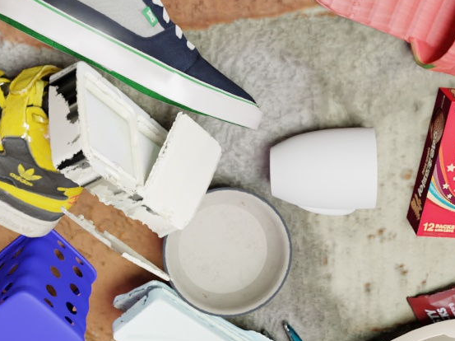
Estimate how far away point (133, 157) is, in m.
0.538
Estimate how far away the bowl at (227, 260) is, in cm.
69.6
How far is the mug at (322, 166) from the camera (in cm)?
68.2
